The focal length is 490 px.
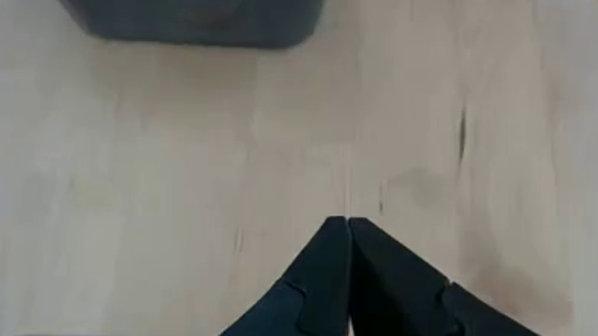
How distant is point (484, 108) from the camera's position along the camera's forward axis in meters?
0.23

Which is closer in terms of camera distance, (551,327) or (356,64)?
(551,327)

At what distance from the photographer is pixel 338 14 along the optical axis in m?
0.25

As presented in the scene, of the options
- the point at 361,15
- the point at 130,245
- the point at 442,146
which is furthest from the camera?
the point at 361,15

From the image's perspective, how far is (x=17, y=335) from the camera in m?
0.18

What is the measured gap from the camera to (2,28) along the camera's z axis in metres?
0.23

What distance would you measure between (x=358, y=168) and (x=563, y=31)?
136 mm

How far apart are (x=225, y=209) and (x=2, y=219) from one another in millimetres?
92

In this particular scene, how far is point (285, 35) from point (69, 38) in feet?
0.34

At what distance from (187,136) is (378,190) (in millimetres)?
87

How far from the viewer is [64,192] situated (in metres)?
0.21

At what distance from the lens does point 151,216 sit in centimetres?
20.5

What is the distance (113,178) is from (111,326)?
0.199 feet

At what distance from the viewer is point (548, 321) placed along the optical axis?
0.20 m

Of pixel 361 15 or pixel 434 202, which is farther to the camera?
pixel 361 15

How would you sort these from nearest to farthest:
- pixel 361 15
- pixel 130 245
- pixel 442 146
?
pixel 130 245
pixel 442 146
pixel 361 15

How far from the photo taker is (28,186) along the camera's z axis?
0.674 ft

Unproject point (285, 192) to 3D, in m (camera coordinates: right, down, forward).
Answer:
(-0.006, 0.010, 0.213)

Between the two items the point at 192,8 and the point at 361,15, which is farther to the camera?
the point at 361,15

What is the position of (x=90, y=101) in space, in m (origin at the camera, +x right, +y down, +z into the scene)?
(-0.095, -0.031, 0.222)

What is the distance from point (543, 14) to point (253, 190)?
7.08 inches

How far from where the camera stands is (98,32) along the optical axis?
0.23 meters

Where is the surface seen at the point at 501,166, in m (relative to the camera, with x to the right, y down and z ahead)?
(0.091, -0.001, 0.225)
